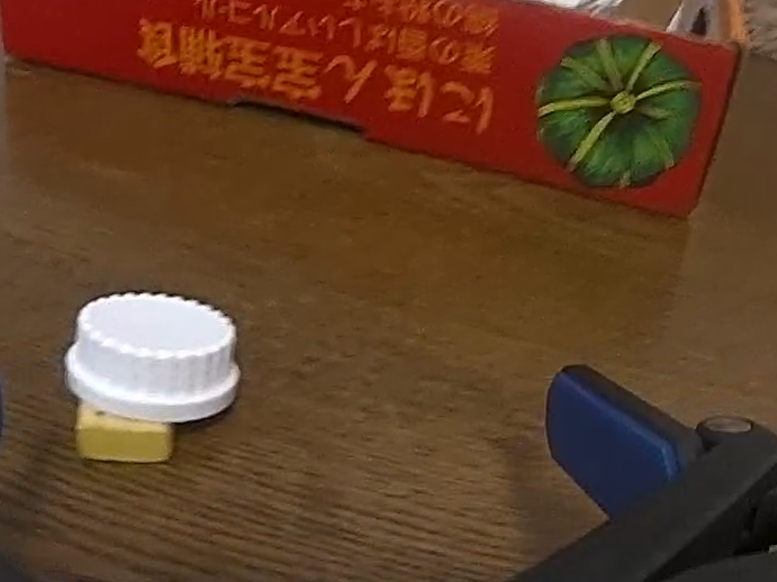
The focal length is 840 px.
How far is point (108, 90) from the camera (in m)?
0.370
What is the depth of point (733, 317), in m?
0.238
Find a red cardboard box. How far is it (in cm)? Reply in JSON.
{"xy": [577, 101], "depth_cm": 28.5}
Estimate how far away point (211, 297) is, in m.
0.243
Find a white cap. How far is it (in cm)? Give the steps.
Position in the image: (146, 355)
Edges: (68, 352), (234, 363)
Size in pixels = sqrt((234 - 68)**2 + (363 - 352)**2) = 166 px
Physical size ~ 3.9 cm
Distance = focal length * physical size / size in pixels = 840 * 3.9 / 166 = 19.7 cm
